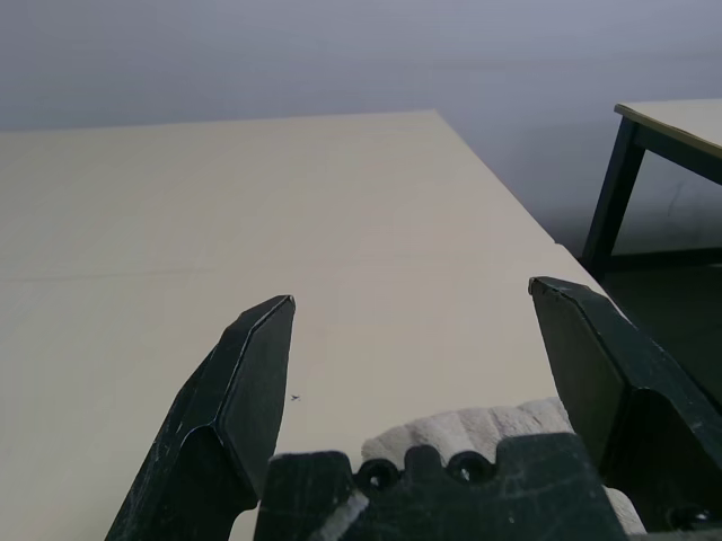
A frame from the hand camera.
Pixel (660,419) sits 8 centimetres from the camera.
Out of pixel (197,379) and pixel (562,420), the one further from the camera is pixel (562,420).
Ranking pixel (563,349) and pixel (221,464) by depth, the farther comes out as pixel (563,349).
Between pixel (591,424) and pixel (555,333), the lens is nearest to pixel (591,424).
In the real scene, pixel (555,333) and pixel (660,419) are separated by 4 centimetres, point to point.
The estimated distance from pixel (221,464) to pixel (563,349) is 8 centimetres.
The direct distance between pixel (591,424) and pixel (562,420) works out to 12 centimetres.
